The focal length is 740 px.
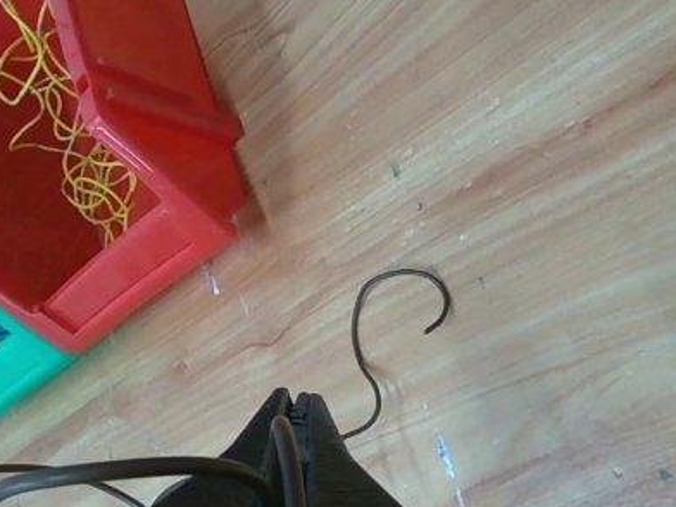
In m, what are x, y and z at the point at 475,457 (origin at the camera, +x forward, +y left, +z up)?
(0.244, -0.046, -0.068)

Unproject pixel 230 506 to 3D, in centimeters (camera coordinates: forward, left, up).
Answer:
(8.5, 1.3, -3.0)

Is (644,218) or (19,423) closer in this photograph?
(644,218)

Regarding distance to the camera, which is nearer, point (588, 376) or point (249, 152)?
point (588, 376)

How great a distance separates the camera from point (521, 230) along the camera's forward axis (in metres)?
0.242

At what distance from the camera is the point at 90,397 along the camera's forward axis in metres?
0.386

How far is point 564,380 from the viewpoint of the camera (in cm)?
22.8

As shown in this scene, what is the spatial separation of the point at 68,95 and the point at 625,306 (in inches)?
11.07

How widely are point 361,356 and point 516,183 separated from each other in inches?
3.35

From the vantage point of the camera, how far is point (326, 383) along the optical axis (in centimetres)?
28.7

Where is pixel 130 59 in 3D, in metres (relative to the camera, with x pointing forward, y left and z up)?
(0.295, 0.081, 0.075)

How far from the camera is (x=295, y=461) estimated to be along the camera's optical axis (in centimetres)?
10.2

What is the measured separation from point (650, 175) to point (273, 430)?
0.152 metres

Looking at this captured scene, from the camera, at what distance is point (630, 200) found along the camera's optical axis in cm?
22.1

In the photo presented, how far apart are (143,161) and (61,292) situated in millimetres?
92

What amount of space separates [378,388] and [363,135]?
0.096 m

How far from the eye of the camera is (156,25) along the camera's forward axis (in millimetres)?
327

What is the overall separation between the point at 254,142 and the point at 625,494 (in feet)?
0.660

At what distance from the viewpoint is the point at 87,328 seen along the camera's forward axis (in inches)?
13.09

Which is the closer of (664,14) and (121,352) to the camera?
(664,14)

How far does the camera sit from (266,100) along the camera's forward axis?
321mm

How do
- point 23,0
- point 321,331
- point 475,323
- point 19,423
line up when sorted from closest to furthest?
point 475,323, point 321,331, point 23,0, point 19,423

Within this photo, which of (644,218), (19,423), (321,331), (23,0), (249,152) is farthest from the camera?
(19,423)
